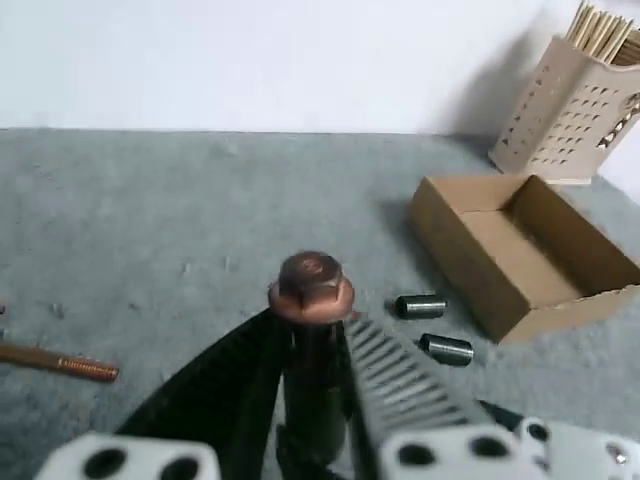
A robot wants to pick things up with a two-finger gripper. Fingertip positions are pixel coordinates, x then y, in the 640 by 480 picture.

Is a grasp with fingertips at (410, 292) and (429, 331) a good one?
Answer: Yes

